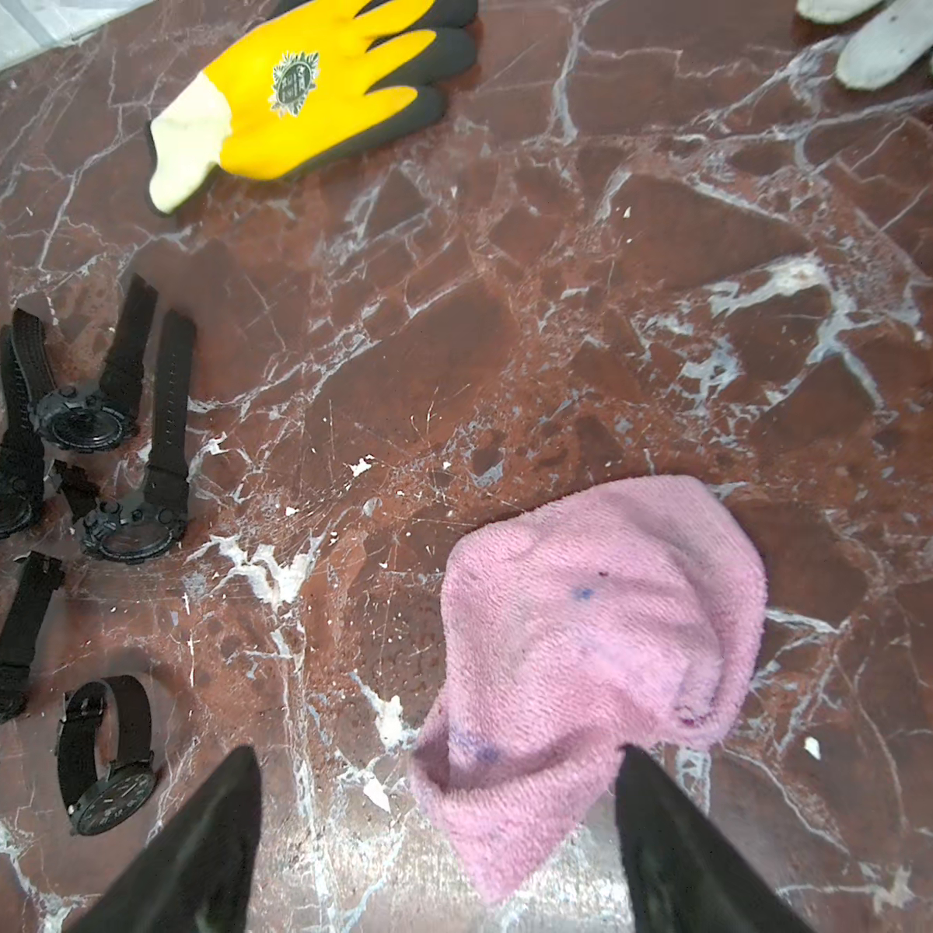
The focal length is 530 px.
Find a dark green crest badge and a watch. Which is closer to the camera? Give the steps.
Dark green crest badge: at (293, 79), depth ≈ 34.4 cm
Watch: at (106, 798), depth ≈ 27.9 cm
Comparison: 27.9 < 34.4
Answer: watch
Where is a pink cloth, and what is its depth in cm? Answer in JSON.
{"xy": [604, 597], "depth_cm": 21.7}
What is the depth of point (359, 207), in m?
0.338
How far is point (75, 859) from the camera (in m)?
0.316
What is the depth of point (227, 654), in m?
0.310
